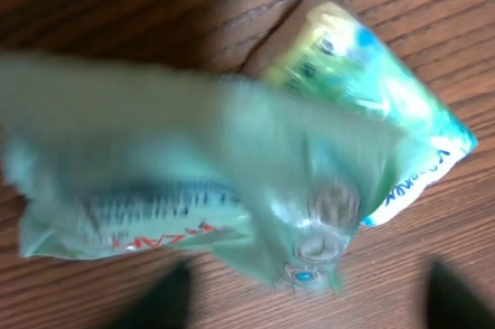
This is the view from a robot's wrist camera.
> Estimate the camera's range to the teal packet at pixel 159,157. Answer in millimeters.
102
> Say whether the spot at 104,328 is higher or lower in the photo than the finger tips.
lower
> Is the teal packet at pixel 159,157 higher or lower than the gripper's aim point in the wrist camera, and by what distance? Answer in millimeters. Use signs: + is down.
-25
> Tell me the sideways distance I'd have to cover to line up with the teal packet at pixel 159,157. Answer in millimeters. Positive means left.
36
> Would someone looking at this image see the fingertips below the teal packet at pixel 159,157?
yes
